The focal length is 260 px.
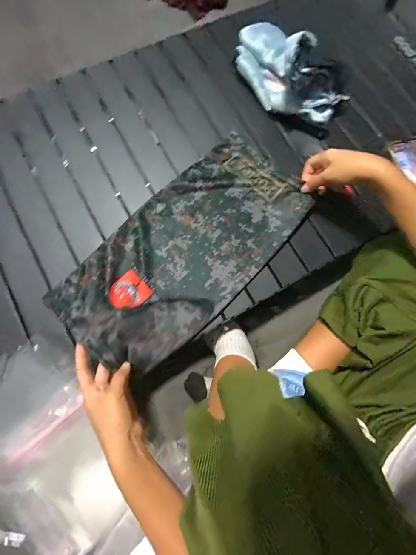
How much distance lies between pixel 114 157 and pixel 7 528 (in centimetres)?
61.6

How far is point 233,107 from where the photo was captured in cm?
53.2

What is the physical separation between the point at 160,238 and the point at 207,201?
0.364 feet

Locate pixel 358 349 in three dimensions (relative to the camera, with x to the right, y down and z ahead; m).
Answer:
(0.236, 0.113, 0.409)

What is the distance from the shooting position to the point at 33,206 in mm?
472

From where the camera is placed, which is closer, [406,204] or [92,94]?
[406,204]

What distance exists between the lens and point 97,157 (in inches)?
19.79

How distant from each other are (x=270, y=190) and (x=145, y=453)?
46.1 cm

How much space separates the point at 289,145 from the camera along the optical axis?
546 mm

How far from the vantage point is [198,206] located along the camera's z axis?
482 millimetres

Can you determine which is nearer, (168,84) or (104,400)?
(104,400)

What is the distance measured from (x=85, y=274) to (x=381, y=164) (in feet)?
1.600

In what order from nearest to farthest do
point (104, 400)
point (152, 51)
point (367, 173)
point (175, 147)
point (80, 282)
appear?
1. point (104, 400)
2. point (367, 173)
3. point (80, 282)
4. point (175, 147)
5. point (152, 51)

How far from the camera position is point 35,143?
1.649 feet

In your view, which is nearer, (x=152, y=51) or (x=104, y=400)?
(x=104, y=400)

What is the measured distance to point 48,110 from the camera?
514 mm

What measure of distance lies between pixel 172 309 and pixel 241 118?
41.5 cm

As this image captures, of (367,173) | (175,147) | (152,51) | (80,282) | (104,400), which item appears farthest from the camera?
(152,51)

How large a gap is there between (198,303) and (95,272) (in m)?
0.185

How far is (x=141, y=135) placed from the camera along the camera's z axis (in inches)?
20.13

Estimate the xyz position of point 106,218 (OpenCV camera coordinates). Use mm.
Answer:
(-184, -106, 471)

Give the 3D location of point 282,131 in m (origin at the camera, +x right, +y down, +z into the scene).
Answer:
(0.155, -0.302, 0.540)

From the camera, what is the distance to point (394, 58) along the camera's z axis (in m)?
0.585
